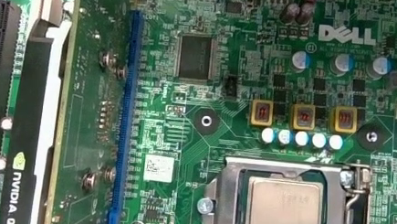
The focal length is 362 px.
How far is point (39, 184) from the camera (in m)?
0.096
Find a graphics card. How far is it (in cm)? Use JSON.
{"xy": [35, 185], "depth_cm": 9.6}
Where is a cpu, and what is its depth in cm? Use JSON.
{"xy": [285, 214], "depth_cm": 15.6}
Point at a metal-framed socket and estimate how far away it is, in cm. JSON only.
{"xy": [352, 223], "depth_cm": 15.7}
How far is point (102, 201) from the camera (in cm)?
13.7
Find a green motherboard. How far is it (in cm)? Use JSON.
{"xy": [198, 19], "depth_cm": 16.9}
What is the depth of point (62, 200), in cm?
9.9
